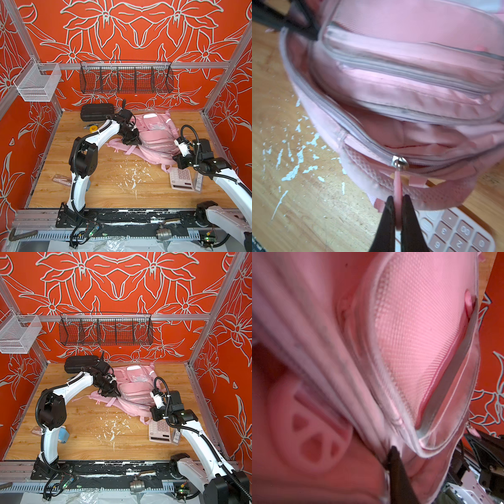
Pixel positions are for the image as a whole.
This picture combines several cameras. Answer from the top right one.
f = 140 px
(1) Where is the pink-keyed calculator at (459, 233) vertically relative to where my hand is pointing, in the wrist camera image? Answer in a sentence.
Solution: In the end effector frame, the vertical misalignment between the approach axis and the pink-keyed calculator at (459, 233) is 11.9 cm down.
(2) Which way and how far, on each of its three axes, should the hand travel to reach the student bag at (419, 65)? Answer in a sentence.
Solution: Seen from the gripper's frame, the fingertips reach the student bag at (419, 65) by moving 2.5 cm right, 6.9 cm up and 9.7 cm forward.
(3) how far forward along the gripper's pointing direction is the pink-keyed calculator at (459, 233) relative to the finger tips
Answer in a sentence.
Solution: Depth-wise, along the approach, the pink-keyed calculator at (459, 233) lies in front of the fingers by 4.1 cm.
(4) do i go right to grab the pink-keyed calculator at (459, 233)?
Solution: yes
